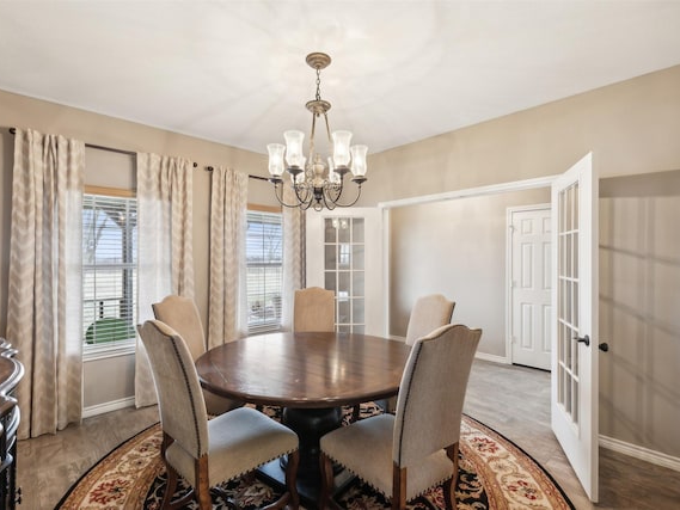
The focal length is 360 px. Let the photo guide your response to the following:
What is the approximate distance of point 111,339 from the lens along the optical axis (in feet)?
10.1

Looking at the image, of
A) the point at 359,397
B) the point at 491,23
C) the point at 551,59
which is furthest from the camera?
the point at 551,59

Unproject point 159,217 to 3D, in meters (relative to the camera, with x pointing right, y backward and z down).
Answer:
(-1.66, -3.22, -0.34)

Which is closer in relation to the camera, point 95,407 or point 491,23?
point 491,23

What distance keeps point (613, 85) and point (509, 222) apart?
88.6 inches

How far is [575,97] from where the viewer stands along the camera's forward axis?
108 inches

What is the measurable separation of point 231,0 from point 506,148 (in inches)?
95.7

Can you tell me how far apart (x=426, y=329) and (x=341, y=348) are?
697 mm

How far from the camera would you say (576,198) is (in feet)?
7.94

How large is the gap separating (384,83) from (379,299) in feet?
7.71

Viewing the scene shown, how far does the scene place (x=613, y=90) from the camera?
259 centimetres

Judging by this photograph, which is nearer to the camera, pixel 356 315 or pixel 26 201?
pixel 26 201

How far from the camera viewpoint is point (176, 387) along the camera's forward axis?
1.48 meters

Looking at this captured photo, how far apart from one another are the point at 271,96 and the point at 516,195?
337 centimetres

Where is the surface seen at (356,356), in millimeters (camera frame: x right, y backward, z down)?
(101, -2250, 638)

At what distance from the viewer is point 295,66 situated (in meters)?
2.32

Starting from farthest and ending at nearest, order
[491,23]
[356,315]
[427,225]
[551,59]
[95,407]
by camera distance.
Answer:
[427,225] > [356,315] > [95,407] > [551,59] > [491,23]

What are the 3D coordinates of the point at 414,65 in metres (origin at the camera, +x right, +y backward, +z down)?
(0.47, -2.32, -1.22)

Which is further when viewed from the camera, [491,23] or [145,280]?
[145,280]

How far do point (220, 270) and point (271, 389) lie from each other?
220cm

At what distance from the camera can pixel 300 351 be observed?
2.36 m

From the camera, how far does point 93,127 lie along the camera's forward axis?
295cm

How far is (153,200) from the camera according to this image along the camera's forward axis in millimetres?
3196
